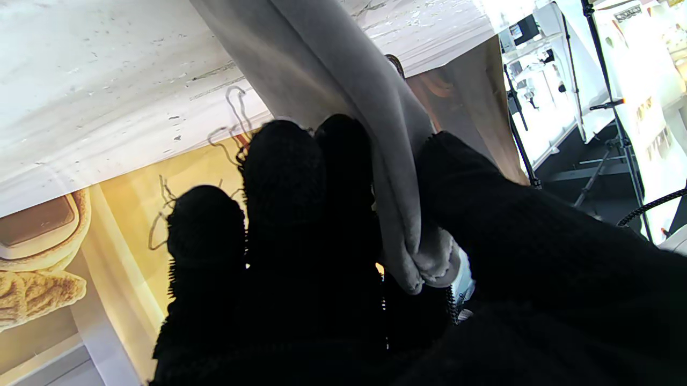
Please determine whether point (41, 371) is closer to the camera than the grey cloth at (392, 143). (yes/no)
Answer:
No.
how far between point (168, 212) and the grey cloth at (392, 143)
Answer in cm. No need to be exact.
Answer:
The distance of point (168, 212) from the grey cloth at (392, 143) is about 50 centimetres.
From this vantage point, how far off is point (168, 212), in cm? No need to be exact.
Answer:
Looking through the camera, point (168, 212) is about 48 centimetres away.
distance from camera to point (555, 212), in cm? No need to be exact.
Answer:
From the viewpoint of this photo, point (555, 212) is 6 centimetres away.
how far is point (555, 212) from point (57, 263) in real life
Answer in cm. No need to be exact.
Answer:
As the crow flies, point (57, 263) to point (555, 212) is 56 centimetres.
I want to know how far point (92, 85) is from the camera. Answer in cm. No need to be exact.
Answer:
From the viewpoint of this photo, point (92, 85) is 19 centimetres away.
